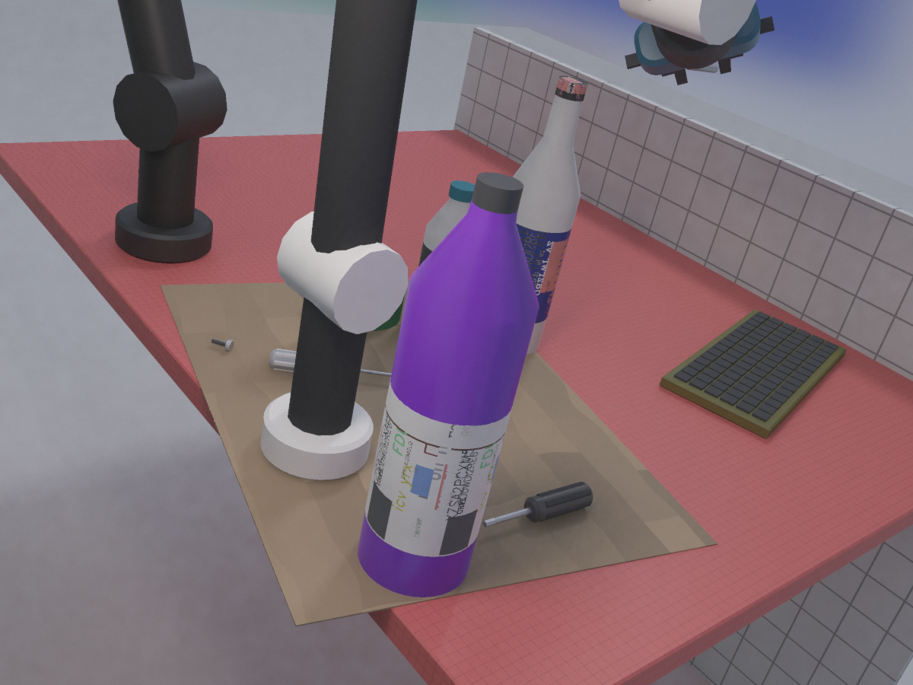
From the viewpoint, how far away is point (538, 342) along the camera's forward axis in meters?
1.072

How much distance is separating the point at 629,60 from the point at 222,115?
18.56 inches

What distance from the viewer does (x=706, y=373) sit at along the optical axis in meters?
1.079

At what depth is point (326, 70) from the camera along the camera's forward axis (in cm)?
459.9

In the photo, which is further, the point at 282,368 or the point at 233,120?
the point at 233,120

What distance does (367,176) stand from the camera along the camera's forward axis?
683 millimetres

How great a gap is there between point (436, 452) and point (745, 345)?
0.652 metres

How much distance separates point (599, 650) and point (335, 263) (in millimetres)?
345

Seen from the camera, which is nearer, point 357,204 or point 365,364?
point 357,204

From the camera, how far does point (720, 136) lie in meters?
1.374

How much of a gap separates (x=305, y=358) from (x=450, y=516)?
18.9 centimetres

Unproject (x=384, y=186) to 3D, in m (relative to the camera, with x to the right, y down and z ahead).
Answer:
(-0.053, -0.116, 0.698)

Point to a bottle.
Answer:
[450, 398]

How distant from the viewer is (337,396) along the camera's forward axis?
0.775m

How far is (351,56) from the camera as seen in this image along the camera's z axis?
0.640m

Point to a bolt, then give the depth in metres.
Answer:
(226,345), 0.937 metres

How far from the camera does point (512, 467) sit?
867 mm

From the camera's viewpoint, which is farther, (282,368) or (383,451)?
(282,368)

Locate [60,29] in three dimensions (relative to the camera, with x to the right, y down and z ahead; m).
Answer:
(-1.803, -1.425, 4.288)
